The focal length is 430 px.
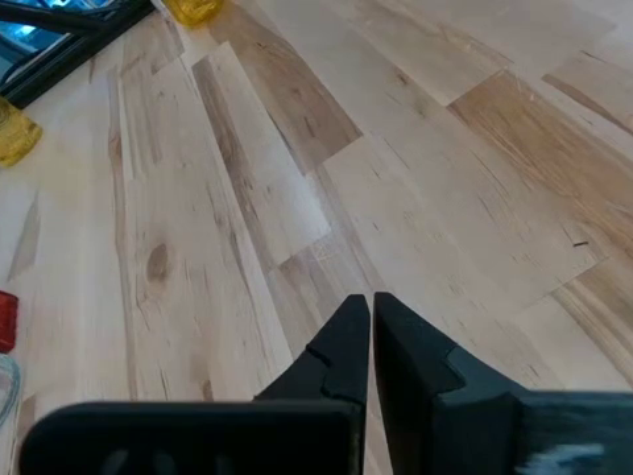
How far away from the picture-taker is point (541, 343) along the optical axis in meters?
0.15

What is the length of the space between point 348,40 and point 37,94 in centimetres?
49.4

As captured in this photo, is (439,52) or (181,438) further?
(439,52)

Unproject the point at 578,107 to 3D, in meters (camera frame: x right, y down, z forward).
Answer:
(0.122, -0.061, 0.196)

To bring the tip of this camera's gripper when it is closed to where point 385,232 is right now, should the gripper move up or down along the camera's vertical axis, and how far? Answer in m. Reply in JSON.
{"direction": "up", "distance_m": 0.021}

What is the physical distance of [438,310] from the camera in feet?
0.57

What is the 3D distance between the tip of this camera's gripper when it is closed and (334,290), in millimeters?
96

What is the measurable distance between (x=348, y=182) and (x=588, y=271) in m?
0.12

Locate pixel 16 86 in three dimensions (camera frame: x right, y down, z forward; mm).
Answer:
(-420, -211, 604)

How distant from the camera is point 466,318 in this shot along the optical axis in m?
0.17

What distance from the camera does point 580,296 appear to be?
15.3cm

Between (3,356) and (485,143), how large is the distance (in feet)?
1.08

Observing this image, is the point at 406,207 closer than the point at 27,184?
Yes

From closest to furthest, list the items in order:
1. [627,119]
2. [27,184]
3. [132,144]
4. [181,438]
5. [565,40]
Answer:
[181,438], [627,119], [565,40], [132,144], [27,184]

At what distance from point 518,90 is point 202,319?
0.675ft

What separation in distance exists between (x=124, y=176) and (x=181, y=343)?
189 millimetres

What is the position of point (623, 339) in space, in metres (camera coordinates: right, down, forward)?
(0.103, 0.034, 0.140)

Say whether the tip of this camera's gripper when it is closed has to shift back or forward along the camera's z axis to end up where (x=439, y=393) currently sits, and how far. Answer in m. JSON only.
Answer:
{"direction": "back", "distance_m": 0.050}

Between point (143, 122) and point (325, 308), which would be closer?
point (325, 308)

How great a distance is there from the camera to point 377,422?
163 millimetres

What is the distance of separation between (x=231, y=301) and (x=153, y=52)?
377 mm

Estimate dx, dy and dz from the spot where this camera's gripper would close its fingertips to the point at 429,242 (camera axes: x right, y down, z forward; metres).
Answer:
(0.038, -0.016, 0.086)

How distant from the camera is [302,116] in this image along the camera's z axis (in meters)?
0.29

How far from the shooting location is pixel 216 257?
254 millimetres

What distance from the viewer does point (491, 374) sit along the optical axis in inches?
2.54

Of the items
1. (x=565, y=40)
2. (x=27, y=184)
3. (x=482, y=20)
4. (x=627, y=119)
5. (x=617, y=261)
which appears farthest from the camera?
(x=27, y=184)

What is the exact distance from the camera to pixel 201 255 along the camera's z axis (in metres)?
0.26
